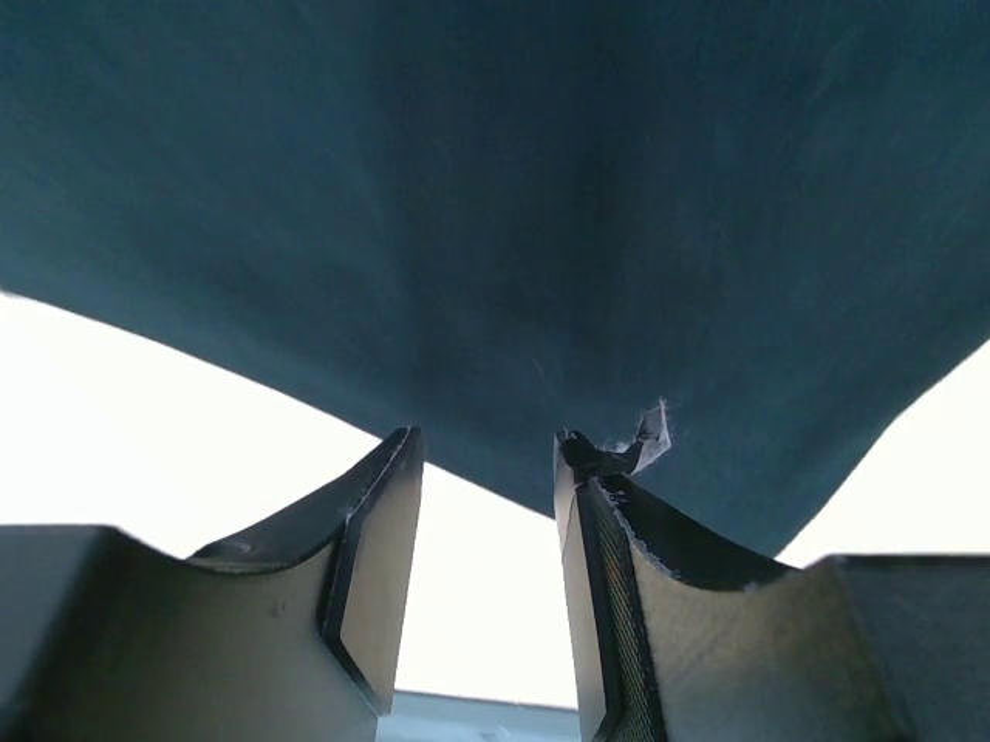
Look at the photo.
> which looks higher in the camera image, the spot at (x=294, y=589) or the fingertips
The fingertips.
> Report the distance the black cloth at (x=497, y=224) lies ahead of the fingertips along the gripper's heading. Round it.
4 cm.
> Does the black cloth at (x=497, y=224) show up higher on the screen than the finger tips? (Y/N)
Y.
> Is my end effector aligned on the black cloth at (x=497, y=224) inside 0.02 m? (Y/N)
N.
